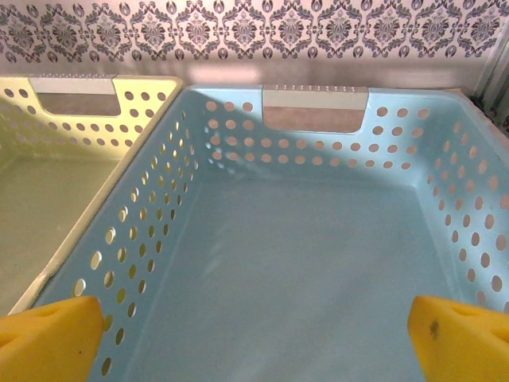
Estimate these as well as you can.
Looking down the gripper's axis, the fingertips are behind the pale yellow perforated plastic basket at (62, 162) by 22.6cm.
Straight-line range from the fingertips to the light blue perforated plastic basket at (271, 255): 13.1cm.
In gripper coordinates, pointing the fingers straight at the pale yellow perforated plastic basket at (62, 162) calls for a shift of 19.2cm left and 3.4cm down.
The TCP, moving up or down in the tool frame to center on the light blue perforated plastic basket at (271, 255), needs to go 6.4cm down.
